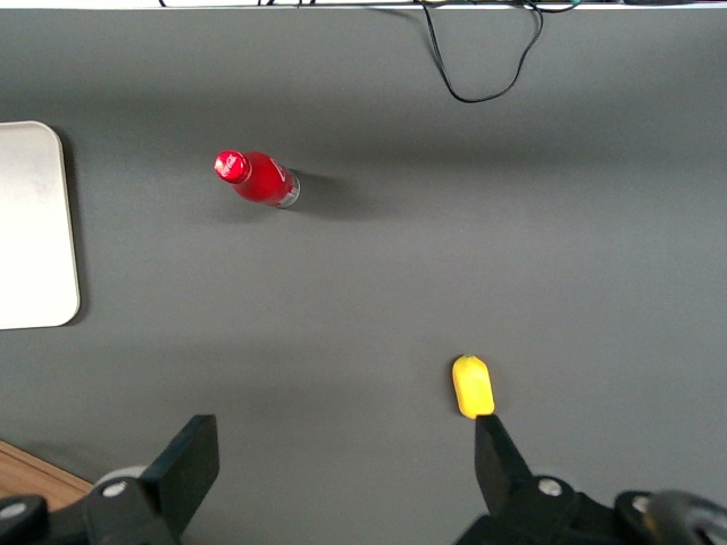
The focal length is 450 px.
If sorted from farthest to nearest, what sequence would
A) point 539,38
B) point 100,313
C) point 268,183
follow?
point 100,313 → point 539,38 → point 268,183

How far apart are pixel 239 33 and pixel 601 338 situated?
624mm

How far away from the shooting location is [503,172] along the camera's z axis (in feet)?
1.947

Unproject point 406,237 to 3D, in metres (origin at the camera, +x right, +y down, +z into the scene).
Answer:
(0.047, -0.042, 0.603)

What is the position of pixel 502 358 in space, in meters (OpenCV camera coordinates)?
(0.181, 0.122, 0.617)

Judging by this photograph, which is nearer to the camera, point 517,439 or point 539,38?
point 539,38

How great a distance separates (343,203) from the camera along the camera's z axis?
1.965 feet

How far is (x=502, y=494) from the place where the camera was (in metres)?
0.112

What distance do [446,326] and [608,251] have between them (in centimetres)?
23.6

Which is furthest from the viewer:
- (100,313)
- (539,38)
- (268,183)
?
(100,313)

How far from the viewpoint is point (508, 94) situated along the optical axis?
0.584m

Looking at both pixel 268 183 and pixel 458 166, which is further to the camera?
pixel 458 166

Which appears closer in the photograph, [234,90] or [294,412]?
[234,90]

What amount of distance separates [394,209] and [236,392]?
1.094 ft

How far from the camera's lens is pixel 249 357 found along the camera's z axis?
0.621 m

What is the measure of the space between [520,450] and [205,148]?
610mm

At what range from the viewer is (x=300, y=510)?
0.645 m

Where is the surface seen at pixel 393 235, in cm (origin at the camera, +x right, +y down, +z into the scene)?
(3.1, -4.5, 60.2)

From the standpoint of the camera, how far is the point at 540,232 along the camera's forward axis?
601mm

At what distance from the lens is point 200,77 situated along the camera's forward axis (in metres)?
0.586

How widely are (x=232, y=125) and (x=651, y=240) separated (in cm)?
57.4

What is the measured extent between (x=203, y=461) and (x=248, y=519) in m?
0.612

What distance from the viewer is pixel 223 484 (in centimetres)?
66.3
